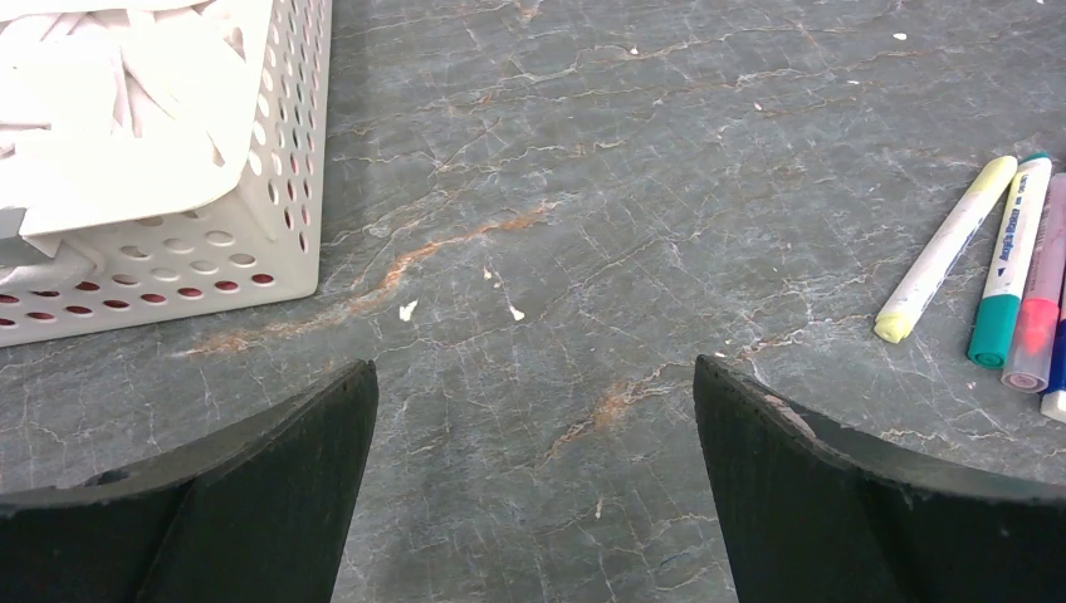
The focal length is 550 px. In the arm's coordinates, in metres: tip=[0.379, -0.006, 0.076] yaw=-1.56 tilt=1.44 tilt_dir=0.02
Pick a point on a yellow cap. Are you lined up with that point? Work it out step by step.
Yellow cap: pixel (894, 325)
Where the gripper would land, going straight down: (544, 445)
Offset right in the image ≈ 0.140 m
Offset up in the image ≈ 0.042 m
Image right, in the arm's axes = (cos(yaw), sin(yaw)) = (cos(-1.56), sin(-1.56)) = (0.011, -1.000)
Image up, in the arm's axes = (-sin(yaw), cos(yaw)) = (1.000, 0.011)
Move = offset right · image right + offset up · image up = 0.140 · (0.011, -1.000) + 0.042 · (1.000, 0.011) = (0.044, -0.140) m
Goal = tip + move = (0.379, -0.006) + (0.044, -0.140) = (0.423, -0.146) m
Length of the move = √(0.044² + (-0.140)²) = 0.147 m
Lined up (within 0.02 m)? 0.147 ≥ 0.02, so no
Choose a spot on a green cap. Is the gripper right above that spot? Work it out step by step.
Green cap: pixel (993, 343)
Where the gripper would land, going straight down: (544, 445)
Offset right in the image ≈ 0.176 m
Offset up in the image ≈ 0.033 m
Image right, in the arm's axes = (cos(yaw), sin(yaw)) = (cos(-1.56), sin(-1.56)) = (0.011, -1.000)
Image up, in the arm's axes = (-sin(yaw), cos(yaw)) = (1.000, 0.011)
Move = offset right · image right + offset up · image up = 0.176 · (0.011, -1.000) + 0.033 · (1.000, 0.011) = (0.035, -0.176) m
Goal = tip + move = (0.379, -0.006) + (0.035, -0.176) = (0.414, -0.182) m
Length of the move = √(0.035² + (-0.176)²) = 0.179 m
Lined up (within 0.02 m)? 0.179 ≥ 0.02, so no
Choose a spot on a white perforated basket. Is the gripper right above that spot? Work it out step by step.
White perforated basket: pixel (189, 253)
Where the gripper would land, going straight down: (544, 445)
Offset right in the image ≈ -0.125 m
Offset up in the image ≈ 0.055 m
Image right, in the arm's axes = (cos(yaw), sin(yaw)) = (cos(-1.56), sin(-1.56)) = (0.011, -1.000)
Image up, in the arm's axes = (-sin(yaw), cos(yaw)) = (1.000, 0.011)
Move = offset right · image right + offset up · image up = -0.125 · (0.011, -1.000) + 0.055 · (1.000, 0.011) = (0.054, 0.126) m
Goal = tip + move = (0.379, -0.006) + (0.054, 0.126) = (0.433, 0.120) m
Length of the move = √(0.054² + 0.126²) = 0.137 m
Lined up (within 0.02 m)? 0.137 ≥ 0.02, so no
